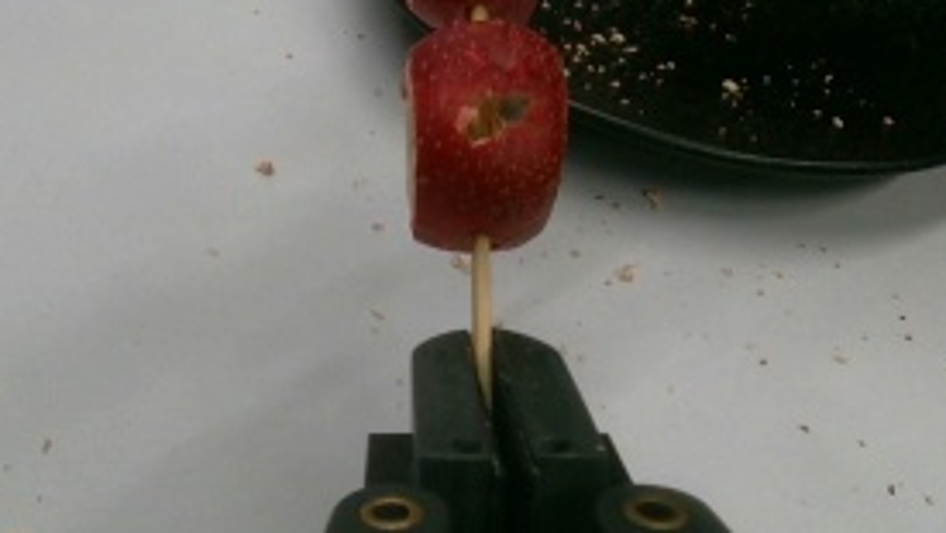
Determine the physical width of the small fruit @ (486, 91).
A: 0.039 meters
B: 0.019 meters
B

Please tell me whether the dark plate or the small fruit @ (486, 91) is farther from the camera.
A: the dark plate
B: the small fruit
A

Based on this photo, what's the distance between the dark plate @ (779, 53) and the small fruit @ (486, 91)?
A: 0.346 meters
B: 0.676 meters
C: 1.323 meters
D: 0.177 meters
D

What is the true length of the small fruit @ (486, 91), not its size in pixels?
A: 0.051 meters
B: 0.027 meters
B

